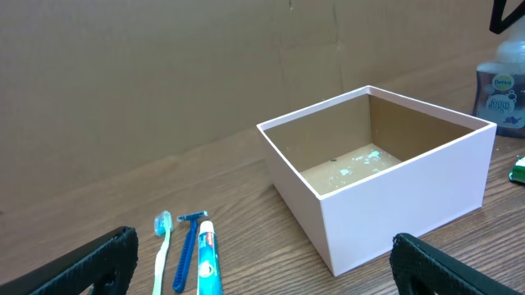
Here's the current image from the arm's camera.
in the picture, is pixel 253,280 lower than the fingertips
Yes.
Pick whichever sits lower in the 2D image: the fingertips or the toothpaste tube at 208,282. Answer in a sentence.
The toothpaste tube at 208,282 is lower in the 2D image.
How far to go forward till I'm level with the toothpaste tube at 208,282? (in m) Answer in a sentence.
The toothpaste tube at 208,282 lies ahead of the gripper tips, along the gripper axis, by 0.112 m.
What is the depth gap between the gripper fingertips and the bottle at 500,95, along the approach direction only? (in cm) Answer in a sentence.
In the gripper's forward direction, the gap from the tips to the bottle at 500,95 measures 29.4 cm.
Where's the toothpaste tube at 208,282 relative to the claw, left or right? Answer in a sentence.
The toothpaste tube at 208,282 lies to the gripper's left.
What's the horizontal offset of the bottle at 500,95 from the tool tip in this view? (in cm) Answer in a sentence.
Taken left-right from the claw, the bottle at 500,95 is located 33.1 cm right.
